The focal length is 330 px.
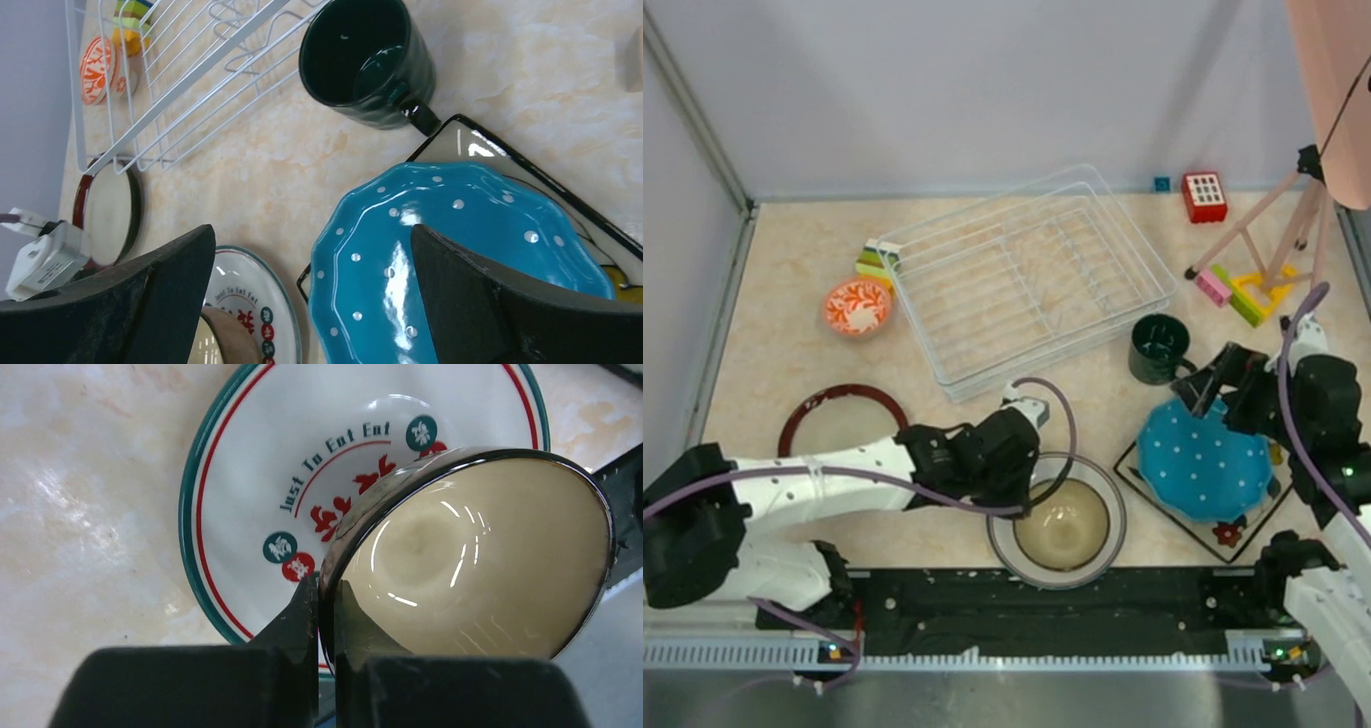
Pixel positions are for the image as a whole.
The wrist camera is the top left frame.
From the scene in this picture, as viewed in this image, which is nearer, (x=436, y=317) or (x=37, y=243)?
(x=436, y=317)

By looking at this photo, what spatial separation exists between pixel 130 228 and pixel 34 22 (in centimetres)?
56.8

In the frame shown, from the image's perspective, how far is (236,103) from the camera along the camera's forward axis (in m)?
0.416

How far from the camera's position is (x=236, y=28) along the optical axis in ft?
1.422

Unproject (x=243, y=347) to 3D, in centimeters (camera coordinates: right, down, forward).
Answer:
(-7.1, 14.9, 29.6)

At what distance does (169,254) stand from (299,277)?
22.0 cm

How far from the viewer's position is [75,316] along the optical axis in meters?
0.063

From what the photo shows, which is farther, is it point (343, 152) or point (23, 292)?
point (343, 152)

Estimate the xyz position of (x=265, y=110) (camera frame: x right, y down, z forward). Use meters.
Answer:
(-0.066, -0.087, 0.387)

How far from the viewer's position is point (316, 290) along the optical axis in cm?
27.3

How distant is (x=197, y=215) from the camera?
1.425 feet

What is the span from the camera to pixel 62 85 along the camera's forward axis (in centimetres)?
73.7

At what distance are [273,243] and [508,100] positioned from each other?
25.9 cm

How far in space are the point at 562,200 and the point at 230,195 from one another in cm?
33.1

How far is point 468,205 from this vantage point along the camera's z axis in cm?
23.0

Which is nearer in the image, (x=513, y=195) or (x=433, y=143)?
(x=513, y=195)

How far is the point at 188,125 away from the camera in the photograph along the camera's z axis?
46.5 centimetres
